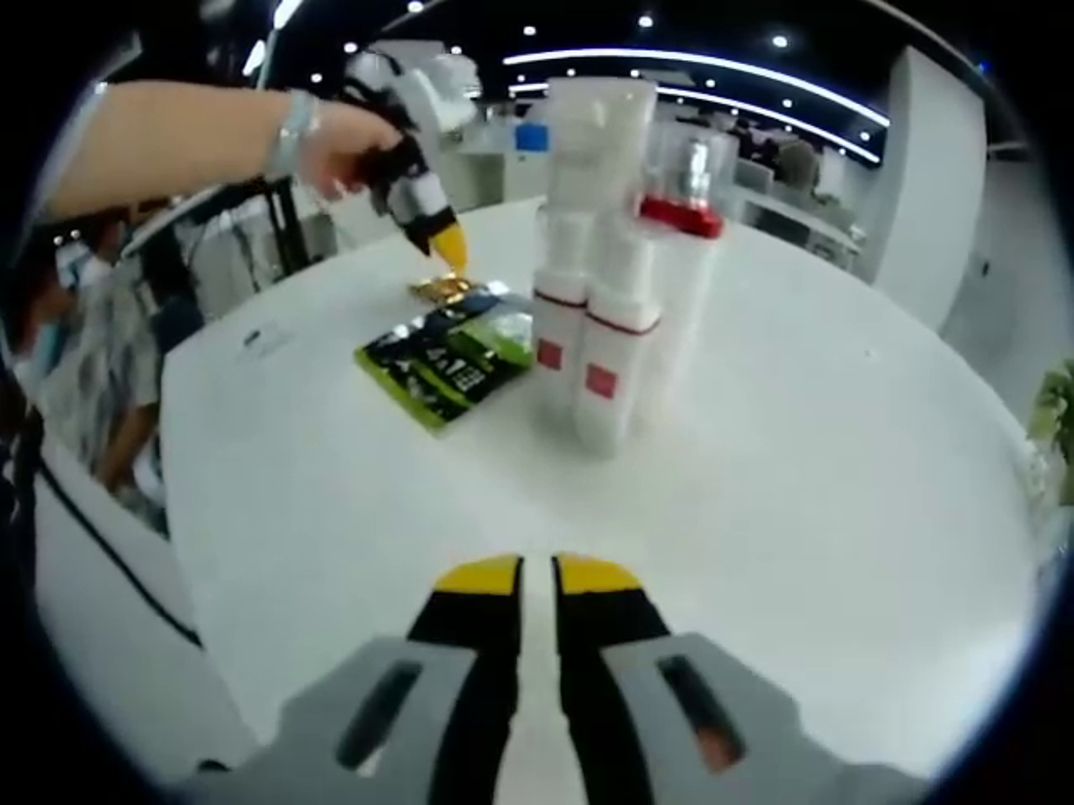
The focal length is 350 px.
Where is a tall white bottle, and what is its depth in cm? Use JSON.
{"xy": [621, 309], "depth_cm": 13.2}
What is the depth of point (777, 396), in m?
0.242
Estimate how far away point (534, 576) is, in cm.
14.4
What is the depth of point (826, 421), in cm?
22.2
